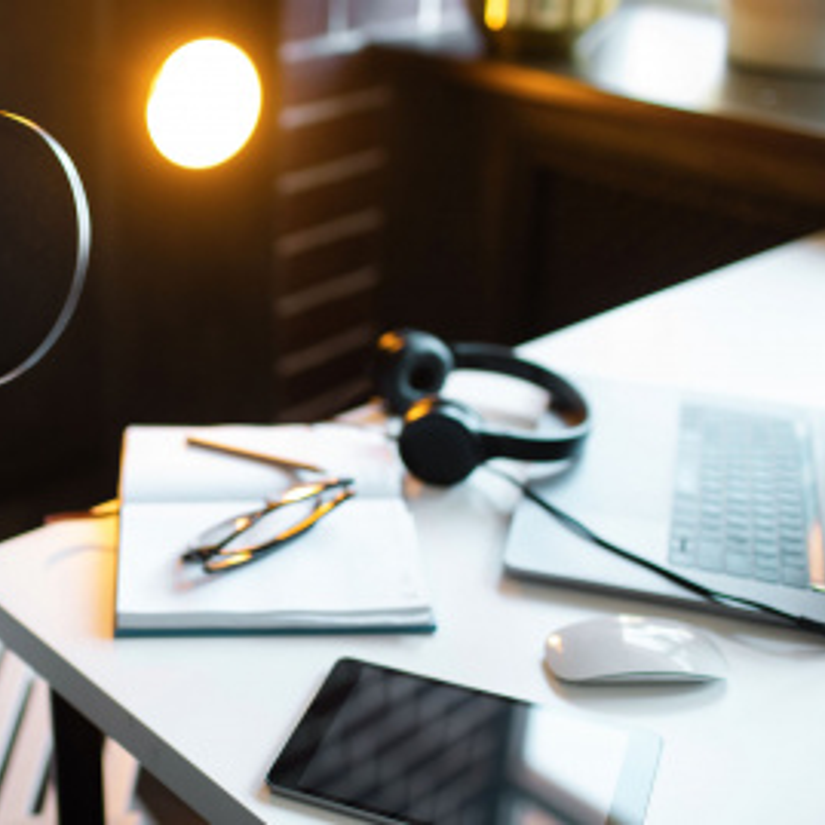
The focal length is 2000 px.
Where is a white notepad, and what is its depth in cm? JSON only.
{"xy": [292, 575], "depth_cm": 137.7}
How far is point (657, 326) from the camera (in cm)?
179.5
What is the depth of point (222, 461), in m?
1.51
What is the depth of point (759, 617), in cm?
133.6
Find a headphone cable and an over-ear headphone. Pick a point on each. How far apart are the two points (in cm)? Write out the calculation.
Headphone cable: pixel (667, 571), depth ≈ 137.2 cm
Over-ear headphone: pixel (458, 424), depth ≈ 147.6 cm
Difference in the image plane ≈ 16.3 cm
Depth difference = 147.6 - 137.2 = 10.4 cm
Distance = √(difference in the image plane² + depth difference²) = √(16.3² + 10.4²) = 19.3 cm
